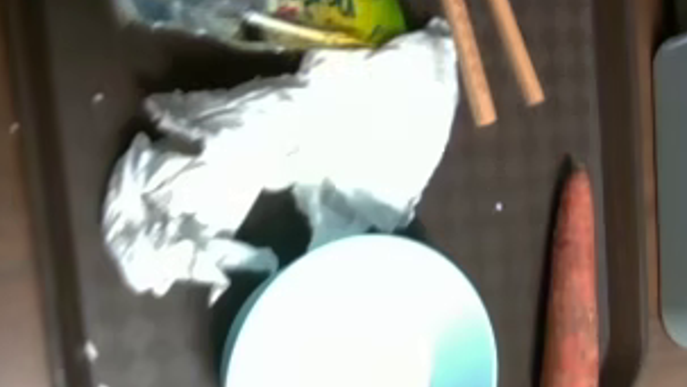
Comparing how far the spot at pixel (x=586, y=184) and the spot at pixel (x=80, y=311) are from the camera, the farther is the spot at pixel (x=586, y=184).
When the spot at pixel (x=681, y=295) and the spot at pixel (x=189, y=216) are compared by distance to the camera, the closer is the spot at pixel (x=189, y=216).
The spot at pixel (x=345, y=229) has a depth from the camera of 315 mm.
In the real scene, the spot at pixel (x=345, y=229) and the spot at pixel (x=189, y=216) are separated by 72 mm, point to point.
